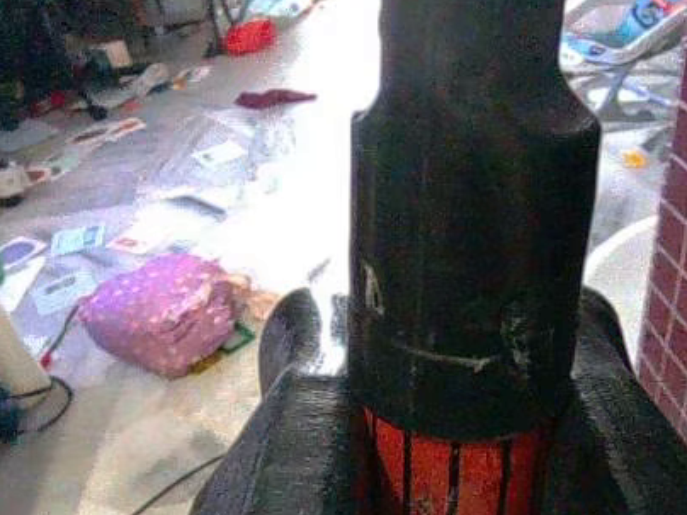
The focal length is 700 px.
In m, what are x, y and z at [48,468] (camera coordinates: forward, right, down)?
(1.064, -0.452, 0.325)

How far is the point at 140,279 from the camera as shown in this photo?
122.9 centimetres

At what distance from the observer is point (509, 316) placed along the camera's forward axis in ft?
0.20

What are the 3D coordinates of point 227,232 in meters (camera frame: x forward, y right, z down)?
(1.546, -0.254, -0.054)

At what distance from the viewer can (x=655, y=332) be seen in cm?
68.3

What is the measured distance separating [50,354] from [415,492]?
4.407ft

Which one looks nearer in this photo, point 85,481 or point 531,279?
point 531,279

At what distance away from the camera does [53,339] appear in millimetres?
1324

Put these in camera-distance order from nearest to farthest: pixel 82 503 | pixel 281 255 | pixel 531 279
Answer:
pixel 531 279
pixel 82 503
pixel 281 255

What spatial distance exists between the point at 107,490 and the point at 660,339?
0.79 metres

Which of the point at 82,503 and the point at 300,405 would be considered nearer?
the point at 300,405

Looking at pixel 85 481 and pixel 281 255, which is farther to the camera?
pixel 281 255

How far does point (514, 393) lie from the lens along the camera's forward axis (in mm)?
64

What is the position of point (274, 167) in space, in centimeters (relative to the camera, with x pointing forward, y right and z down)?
(176.7, -17.0, -22.5)

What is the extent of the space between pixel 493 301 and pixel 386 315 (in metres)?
0.01

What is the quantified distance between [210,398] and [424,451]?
3.615ft

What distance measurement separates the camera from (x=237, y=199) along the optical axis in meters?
1.66

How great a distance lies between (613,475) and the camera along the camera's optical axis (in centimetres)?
6.0

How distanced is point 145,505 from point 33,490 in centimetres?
19.1

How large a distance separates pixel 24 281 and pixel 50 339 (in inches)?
9.56

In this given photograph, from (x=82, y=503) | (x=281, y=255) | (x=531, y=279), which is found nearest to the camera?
(x=531, y=279)

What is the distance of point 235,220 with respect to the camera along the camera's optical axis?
158.2cm

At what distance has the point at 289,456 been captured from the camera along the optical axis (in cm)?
6.2
